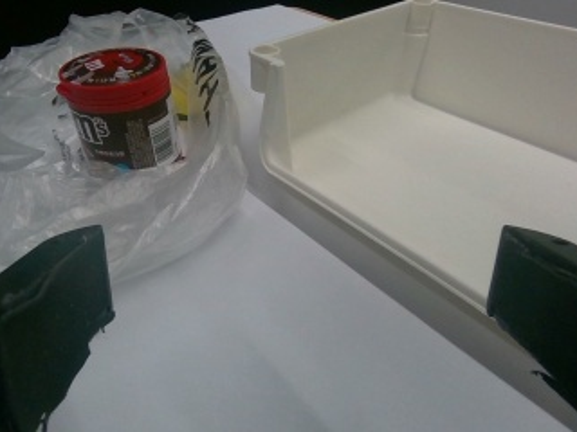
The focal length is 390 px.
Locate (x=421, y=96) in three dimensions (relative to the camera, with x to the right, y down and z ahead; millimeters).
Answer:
(120, -110, 365)

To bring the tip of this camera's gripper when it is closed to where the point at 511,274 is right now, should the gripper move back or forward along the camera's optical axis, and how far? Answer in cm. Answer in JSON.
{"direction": "back", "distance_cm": 3.0}

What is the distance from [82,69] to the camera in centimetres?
22.4

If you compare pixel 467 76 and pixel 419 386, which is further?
pixel 467 76

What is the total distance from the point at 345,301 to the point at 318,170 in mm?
111

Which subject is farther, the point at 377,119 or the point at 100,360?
the point at 377,119

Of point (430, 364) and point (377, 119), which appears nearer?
point (430, 364)

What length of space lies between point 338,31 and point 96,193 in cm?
19.9

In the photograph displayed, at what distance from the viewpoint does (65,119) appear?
1.044 feet

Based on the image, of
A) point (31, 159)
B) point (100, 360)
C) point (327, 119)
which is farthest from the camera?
point (327, 119)

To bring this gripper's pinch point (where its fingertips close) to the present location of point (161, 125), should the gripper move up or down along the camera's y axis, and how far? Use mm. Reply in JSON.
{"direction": "up", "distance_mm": 64}

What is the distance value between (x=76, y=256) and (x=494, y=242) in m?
0.233

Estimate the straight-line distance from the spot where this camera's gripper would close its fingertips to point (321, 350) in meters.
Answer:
0.089

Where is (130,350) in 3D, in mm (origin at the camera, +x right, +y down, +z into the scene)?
(-73, 62, 175)

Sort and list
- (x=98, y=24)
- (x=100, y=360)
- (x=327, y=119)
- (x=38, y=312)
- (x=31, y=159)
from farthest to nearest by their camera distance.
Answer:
(x=98, y=24) → (x=327, y=119) → (x=31, y=159) → (x=100, y=360) → (x=38, y=312)

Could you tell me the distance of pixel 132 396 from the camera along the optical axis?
0.160m

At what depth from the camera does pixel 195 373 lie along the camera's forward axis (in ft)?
0.557

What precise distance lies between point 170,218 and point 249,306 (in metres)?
0.059

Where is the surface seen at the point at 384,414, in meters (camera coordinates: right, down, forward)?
(0.039, 0.081, 0.162)

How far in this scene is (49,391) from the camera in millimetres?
62

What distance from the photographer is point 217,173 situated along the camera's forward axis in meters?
0.202

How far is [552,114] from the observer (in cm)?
30.1

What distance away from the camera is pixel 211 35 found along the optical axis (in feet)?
1.636

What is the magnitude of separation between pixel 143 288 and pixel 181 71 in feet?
0.794

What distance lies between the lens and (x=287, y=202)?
255 millimetres

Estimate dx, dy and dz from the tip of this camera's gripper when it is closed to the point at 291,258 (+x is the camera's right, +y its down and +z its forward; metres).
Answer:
(-0.001, 0.017, 0.108)

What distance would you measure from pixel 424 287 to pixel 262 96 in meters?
0.240
